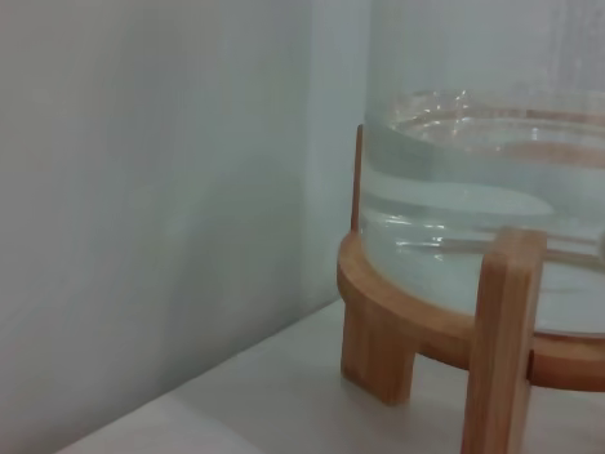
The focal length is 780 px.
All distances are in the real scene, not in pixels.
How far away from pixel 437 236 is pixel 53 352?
0.588 ft

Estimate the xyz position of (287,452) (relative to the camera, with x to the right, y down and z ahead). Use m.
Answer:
(-0.007, 0.103, 0.359)

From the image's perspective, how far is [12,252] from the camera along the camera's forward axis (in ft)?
1.026

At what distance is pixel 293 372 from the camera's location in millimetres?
423

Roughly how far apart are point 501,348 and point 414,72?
11.0 cm

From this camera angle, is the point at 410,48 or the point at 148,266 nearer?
the point at 410,48

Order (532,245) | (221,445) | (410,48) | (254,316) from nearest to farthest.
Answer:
(532,245) < (410,48) < (221,445) < (254,316)

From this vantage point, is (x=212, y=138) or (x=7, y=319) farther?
(x=212, y=138)

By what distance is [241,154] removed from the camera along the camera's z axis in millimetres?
402

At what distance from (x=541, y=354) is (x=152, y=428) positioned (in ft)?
0.646

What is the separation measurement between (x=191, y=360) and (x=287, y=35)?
7.02 inches

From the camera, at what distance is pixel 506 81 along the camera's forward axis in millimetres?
276

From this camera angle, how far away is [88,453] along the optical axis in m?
0.352

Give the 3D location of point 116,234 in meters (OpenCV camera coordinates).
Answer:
(-0.084, 0.003, 0.353)

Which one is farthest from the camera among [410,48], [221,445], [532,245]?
[221,445]

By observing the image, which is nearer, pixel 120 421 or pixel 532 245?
pixel 532 245

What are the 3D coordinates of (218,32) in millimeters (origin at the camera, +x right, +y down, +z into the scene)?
(-39, -90, 364)

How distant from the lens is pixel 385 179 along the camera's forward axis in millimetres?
291

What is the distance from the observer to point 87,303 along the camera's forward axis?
35.1 centimetres

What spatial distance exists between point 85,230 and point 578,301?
7.92 inches

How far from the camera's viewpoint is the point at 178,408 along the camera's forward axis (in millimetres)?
386

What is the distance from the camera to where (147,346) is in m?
0.390

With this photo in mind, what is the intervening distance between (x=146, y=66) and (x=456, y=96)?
0.136m
